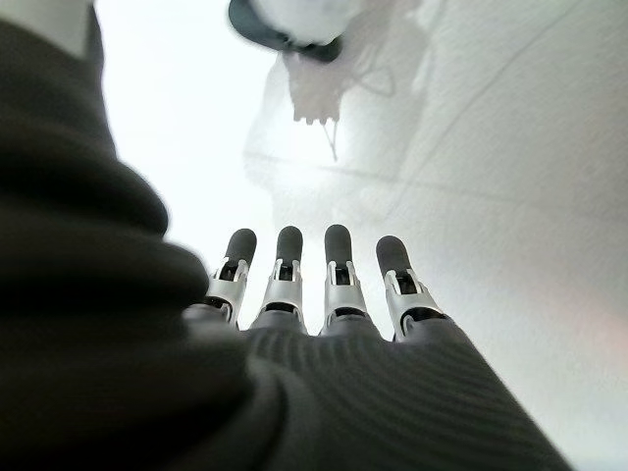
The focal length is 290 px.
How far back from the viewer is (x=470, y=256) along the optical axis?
526mm

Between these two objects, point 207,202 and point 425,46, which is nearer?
point 425,46

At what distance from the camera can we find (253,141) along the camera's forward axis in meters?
0.499

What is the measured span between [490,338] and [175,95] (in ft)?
2.465

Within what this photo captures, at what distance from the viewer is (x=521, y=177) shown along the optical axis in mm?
471

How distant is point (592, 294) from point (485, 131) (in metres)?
0.423

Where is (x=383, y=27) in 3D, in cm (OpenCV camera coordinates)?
(13.2, -29.5, 40.8)

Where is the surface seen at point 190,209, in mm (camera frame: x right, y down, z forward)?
(-194, -57, 577)

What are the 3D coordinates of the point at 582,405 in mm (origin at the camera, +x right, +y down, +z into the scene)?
(702, 401, 678)

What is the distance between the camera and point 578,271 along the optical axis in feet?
1.789

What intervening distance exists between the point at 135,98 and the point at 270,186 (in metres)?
0.272

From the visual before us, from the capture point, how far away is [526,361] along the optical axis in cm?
61.8

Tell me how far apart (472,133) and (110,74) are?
593 millimetres

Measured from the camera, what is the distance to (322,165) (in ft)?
1.627

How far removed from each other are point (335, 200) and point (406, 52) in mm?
238

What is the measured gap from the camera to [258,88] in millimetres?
464

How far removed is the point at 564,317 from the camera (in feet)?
1.909

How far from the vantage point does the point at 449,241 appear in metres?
0.518

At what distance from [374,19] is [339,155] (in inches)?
7.43
